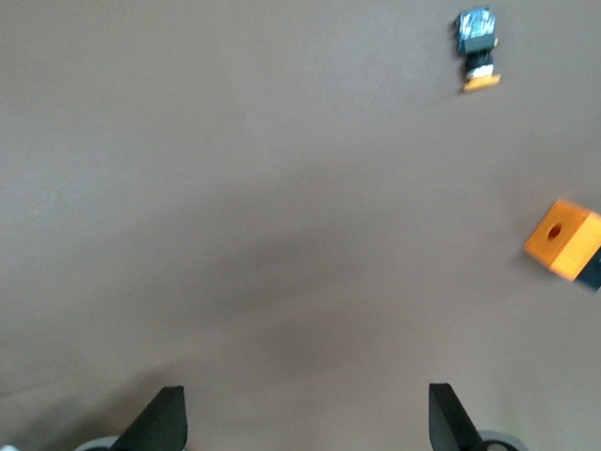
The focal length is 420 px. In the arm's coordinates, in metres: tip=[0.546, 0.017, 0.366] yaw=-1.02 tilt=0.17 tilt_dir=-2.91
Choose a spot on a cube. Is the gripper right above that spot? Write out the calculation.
Cube: pixel (573, 241)
Spot straight below the gripper: (339, 207)
Offset right in the image ≈ 0.260 m
Offset up in the image ≈ -0.025 m
Image right, in the arm's axes = (cos(yaw), sin(yaw)) = (cos(-1.02), sin(-1.02)) = (0.523, -0.852)
Image up, in the arm's axes = (-sin(yaw), cos(yaw)) = (0.852, 0.523)
Move = offset right * image right + offset up * image up = 0.260 * (0.523, -0.852) + (-0.025) * (0.852, 0.523) = (0.115, -0.235) m
New position = tip + move = (0.546, 0.017) + (0.115, -0.235) = (0.661, -0.218) m
Distance to move = sqrt(0.115^2 + (-0.235)^2) = 0.262 m
Lined up (within 0.02 m)? 0.262 >= 0.02, so no
